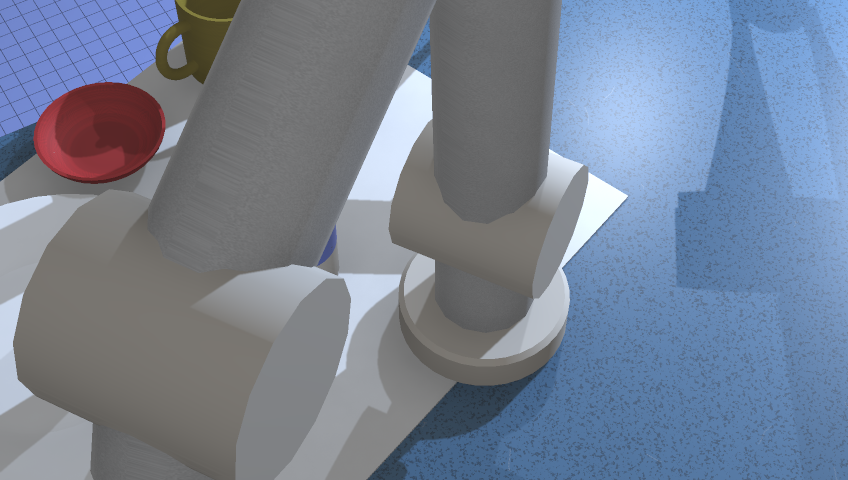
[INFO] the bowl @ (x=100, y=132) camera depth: 1.15 meters
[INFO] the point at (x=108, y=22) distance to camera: 2.31 meters
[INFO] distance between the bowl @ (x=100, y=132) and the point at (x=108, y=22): 1.23 meters
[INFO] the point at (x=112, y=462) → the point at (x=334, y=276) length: 0.12 meters
